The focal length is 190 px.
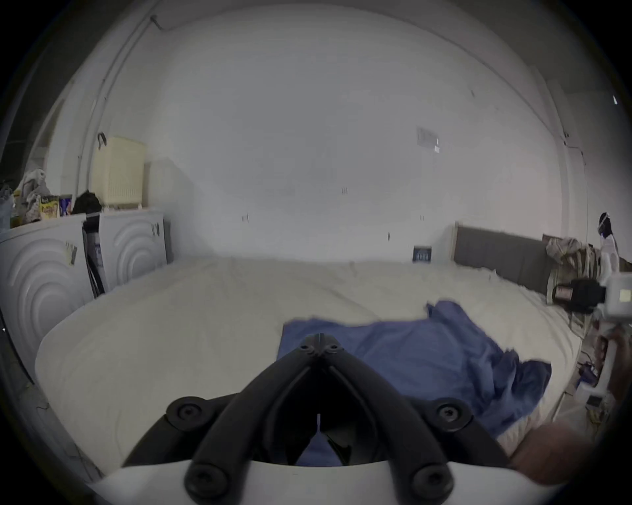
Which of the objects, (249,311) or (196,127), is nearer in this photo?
(249,311)

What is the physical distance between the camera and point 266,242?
120.7cm

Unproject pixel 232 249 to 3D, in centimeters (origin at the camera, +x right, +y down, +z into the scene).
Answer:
(-57.0, -2.4, 120.1)

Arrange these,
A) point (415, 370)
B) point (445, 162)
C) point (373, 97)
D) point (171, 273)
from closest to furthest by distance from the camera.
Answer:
point (415, 370) → point (171, 273) → point (373, 97) → point (445, 162)

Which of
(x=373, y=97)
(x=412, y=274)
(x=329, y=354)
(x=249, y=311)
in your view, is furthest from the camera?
(x=373, y=97)

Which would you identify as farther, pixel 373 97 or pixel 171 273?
pixel 373 97

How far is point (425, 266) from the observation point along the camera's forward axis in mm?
1088

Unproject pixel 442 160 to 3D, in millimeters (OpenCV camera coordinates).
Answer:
(1015, -743, 1169)

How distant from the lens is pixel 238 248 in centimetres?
120.2

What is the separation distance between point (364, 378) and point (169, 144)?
5.695ft

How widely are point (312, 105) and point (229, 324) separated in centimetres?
136.2

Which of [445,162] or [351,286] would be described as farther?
[445,162]

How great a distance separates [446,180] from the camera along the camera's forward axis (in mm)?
1204

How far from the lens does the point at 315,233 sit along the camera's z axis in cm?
121.8

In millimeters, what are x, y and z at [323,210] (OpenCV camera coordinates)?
(45, -278, 1193)

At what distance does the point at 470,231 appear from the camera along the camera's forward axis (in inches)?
41.14

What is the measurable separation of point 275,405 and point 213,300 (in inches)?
24.18

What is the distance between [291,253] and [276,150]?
2.277ft

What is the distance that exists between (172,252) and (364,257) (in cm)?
143.4

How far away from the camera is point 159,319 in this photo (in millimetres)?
398

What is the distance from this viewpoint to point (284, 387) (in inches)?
2.45

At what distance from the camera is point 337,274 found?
903 millimetres

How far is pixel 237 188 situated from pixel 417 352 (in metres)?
1.264
